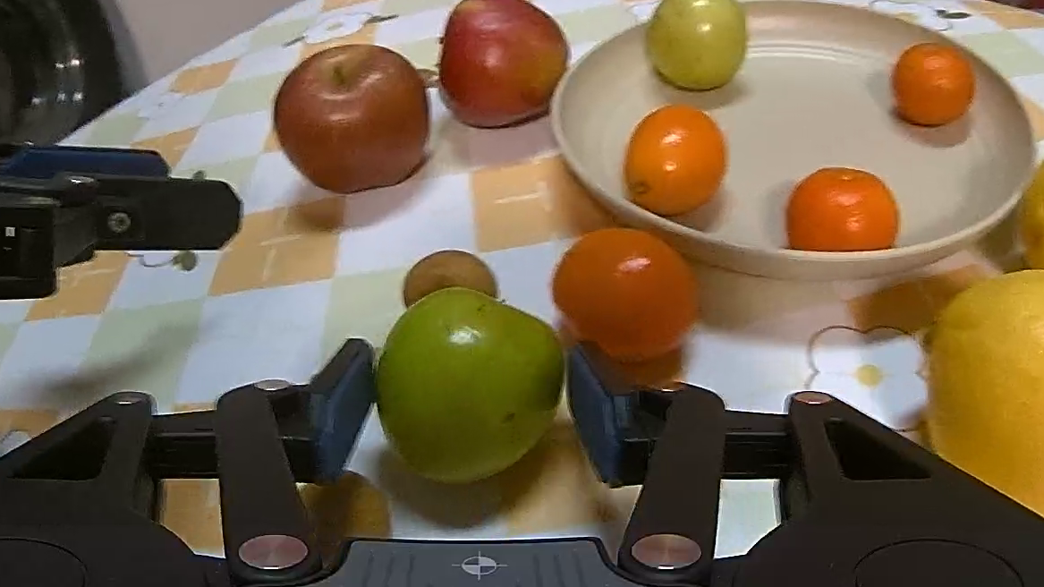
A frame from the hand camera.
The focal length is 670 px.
At a constant speed, which of the loose orange @ (625, 293) or the yellow-green fruit @ (695, 38) would the camera reach later if heading straight for it? the yellow-green fruit
Would a coin placed midway between the green apple and the yellow-green fruit @ (695, 38) be on the right of the yellow-green fruit @ (695, 38) in the photo? no
Suppose a sheet of paper hides the photo's right half. Would most of the beige plate @ (986, 103) be hidden? yes
When passing the green apple over to the yellow-green fruit @ (695, 38), does the object travel rightward in the photo? yes
